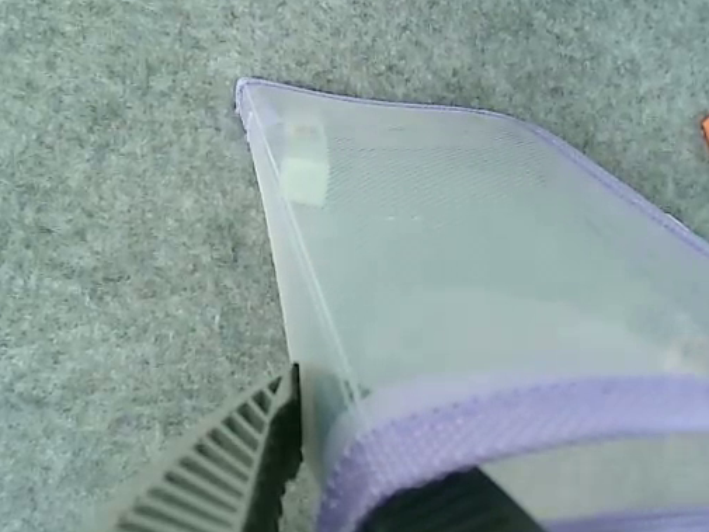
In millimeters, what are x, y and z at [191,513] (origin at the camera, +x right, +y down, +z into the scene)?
(-23, 35, 89)

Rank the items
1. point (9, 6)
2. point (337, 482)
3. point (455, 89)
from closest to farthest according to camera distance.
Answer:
point (337, 482) → point (9, 6) → point (455, 89)

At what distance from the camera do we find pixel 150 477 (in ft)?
0.31

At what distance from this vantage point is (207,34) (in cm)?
26.5

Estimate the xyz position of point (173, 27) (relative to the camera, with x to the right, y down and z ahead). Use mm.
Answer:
(-74, -97, 261)

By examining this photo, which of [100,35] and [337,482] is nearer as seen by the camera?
[337,482]

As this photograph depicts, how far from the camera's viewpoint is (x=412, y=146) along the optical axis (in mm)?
245

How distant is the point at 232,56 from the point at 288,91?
27mm

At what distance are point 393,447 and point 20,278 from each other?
20.9cm

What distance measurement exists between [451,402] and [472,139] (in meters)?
0.18

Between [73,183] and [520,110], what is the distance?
19.7 centimetres

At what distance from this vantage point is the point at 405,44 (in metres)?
0.28

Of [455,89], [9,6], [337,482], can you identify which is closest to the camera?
[337,482]

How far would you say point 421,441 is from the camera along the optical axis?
0.315ft

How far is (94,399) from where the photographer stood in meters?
0.26

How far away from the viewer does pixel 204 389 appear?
268mm

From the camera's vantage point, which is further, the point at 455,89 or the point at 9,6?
the point at 455,89

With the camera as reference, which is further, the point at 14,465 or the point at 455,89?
the point at 455,89

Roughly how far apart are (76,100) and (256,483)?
20.9cm

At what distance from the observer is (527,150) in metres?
0.27

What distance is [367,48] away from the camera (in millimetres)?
279

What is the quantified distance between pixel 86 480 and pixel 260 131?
0.16 m

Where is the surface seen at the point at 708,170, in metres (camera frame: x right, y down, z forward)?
(0.176, -0.047, 0.319)
